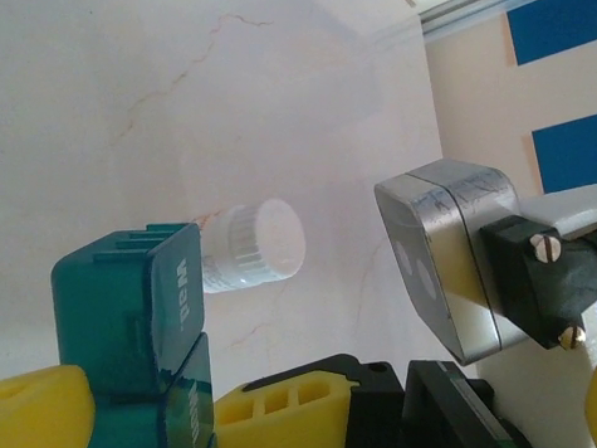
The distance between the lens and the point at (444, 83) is 82.0 cm.
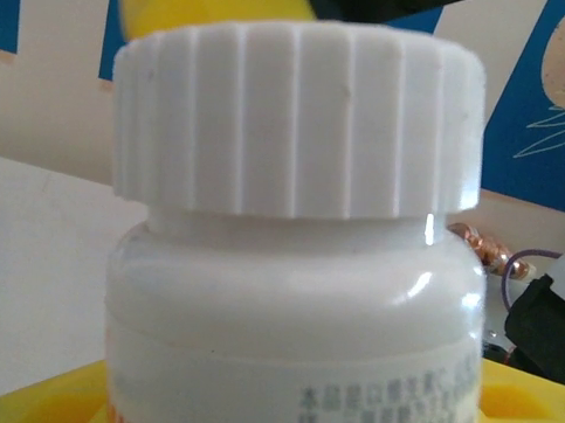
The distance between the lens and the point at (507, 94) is 62.3 cm.
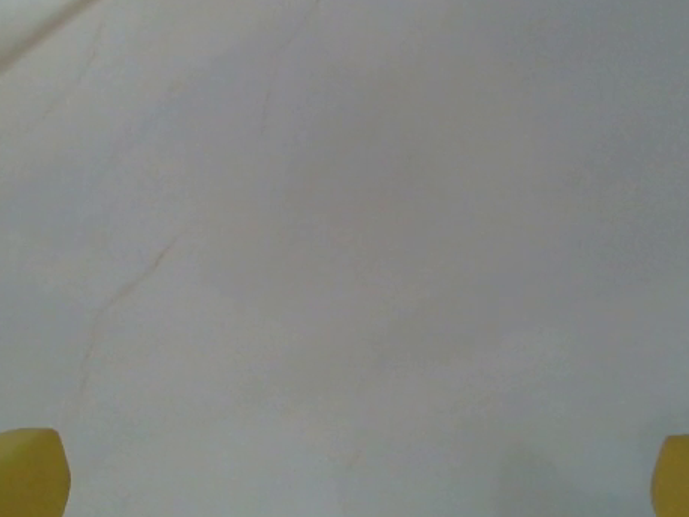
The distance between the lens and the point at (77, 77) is 40.1 cm.
